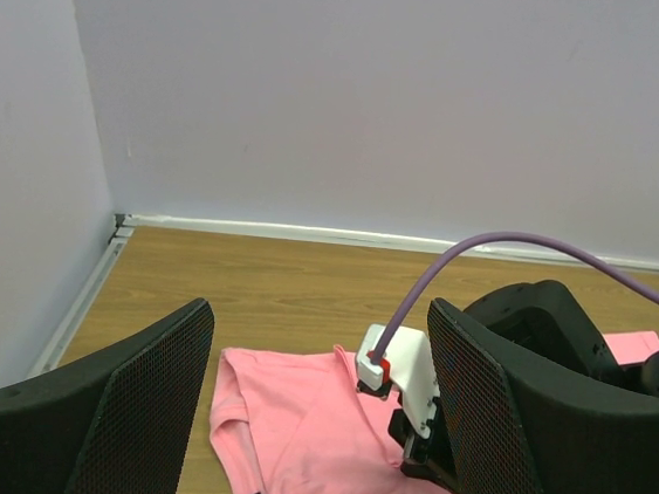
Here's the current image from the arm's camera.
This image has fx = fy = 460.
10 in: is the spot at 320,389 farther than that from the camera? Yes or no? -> yes
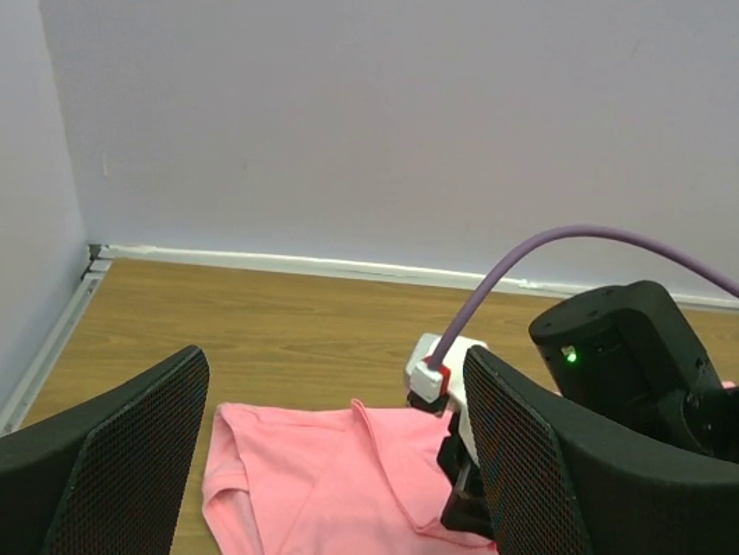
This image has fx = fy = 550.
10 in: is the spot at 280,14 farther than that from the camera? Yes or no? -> yes
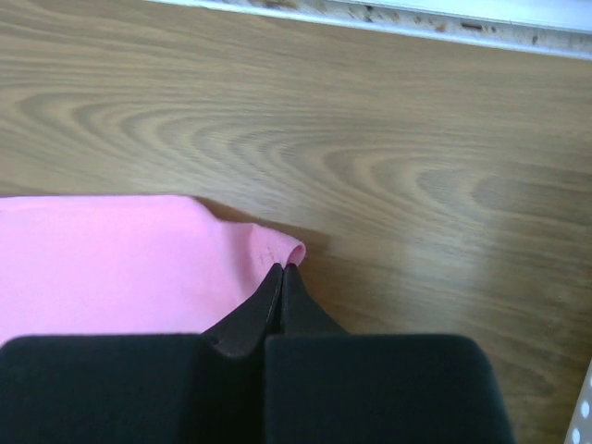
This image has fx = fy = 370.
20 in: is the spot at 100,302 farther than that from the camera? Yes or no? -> no
